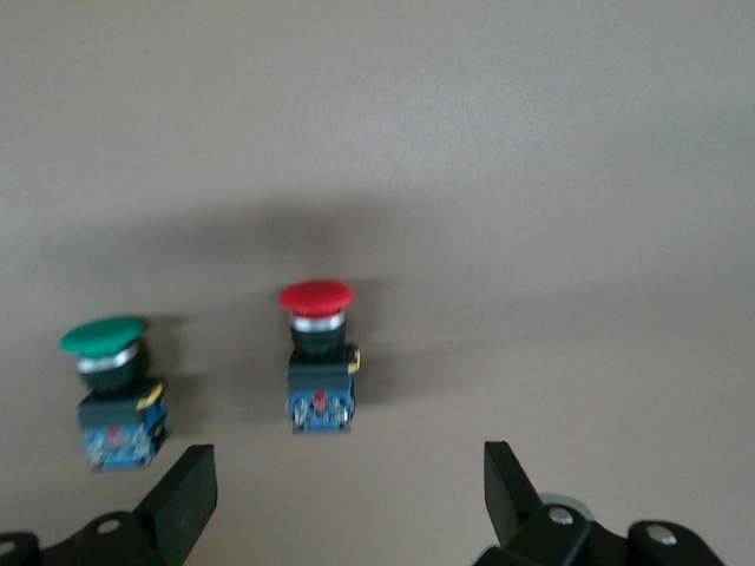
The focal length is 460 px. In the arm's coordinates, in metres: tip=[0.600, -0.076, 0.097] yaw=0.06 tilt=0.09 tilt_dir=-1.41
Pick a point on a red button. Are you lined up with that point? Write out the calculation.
Red button: pixel (317, 355)
Spot straight below the gripper: (357, 365)
Offset right in the image: about -0.021 m
Offset up in the image: about 0.005 m
Image right, in the arm's axes = (cos(yaw), sin(yaw)) = (cos(0.06), sin(0.06)) = (0.998, 0.060)
Image up, in the arm's axes = (-sin(yaw), cos(yaw)) = (-0.060, 0.998)
Move = offset right * image right + offset up * image up = -0.021 * (0.998, 0.060) + 0.005 * (-0.060, 0.998) = (-0.021, 0.004) m
Target = tip + move = (0.600, -0.076) + (-0.021, 0.004) = (0.579, -0.072) m
Length of the move = sqrt((-0.021)^2 + 0.004^2) = 0.021 m
Lined up (within 0.02 m)? 0.021 >= 0.02, so no
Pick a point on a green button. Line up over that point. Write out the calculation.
Green button: pixel (112, 384)
Spot straight below the gripper: (357, 365)
Offset right in the image: about -0.131 m
Offset up in the image: about -0.009 m
Image right, in the arm's axes = (cos(yaw), sin(yaw)) = (cos(0.06), sin(0.06)) = (0.998, 0.060)
Image up, in the arm's axes = (-sin(yaw), cos(yaw)) = (-0.060, 0.998)
Move = offset right * image right + offset up * image up = -0.131 * (0.998, 0.060) + (-0.009) * (-0.060, 0.998) = (-0.130, -0.017) m
Target = tip + move = (0.600, -0.076) + (-0.130, -0.017) = (0.470, -0.093) m
Length of the move = sqrt((-0.130)^2 + (-0.017)^2) = 0.131 m
Lined up before moving (within 0.02 m)? 0.131 >= 0.02, so no
